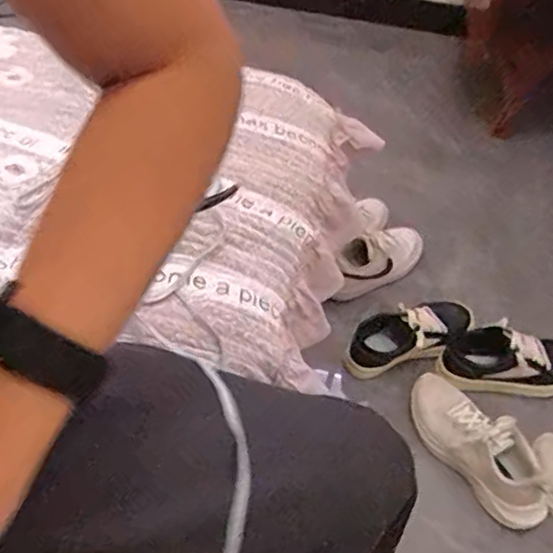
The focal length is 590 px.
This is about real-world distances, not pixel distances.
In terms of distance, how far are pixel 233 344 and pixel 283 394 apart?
0.293 ft

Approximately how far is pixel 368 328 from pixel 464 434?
0.23 m

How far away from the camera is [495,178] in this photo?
1307mm

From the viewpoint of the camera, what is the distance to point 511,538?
85.9cm

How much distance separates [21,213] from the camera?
55.7 centimetres

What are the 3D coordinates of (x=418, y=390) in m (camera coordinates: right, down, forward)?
(0.229, 0.184, 0.968)

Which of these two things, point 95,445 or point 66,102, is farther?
point 66,102

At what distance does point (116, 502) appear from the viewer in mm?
338

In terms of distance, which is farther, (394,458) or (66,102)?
(66,102)

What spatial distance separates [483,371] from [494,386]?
1.24 inches

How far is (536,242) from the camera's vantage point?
131.8 cm

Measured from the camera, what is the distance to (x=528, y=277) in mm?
1375

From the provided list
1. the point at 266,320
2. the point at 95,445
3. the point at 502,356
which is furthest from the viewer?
the point at 502,356

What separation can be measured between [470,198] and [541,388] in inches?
20.20

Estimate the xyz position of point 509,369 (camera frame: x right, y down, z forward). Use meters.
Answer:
(0.383, 0.152, 0.993)

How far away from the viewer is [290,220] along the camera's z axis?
2.072 feet

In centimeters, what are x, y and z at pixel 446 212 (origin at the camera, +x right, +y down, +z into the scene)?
(40.9, -15.3, 144.9)

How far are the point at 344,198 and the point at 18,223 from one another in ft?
1.18

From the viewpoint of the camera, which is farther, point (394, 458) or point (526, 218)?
point (526, 218)

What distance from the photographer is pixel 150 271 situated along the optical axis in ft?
0.94

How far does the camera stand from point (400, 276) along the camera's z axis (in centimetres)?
122.1

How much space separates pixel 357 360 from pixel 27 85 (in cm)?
65.4

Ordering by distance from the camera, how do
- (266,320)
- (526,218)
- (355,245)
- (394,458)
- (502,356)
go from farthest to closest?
(526,218)
(355,245)
(502,356)
(266,320)
(394,458)
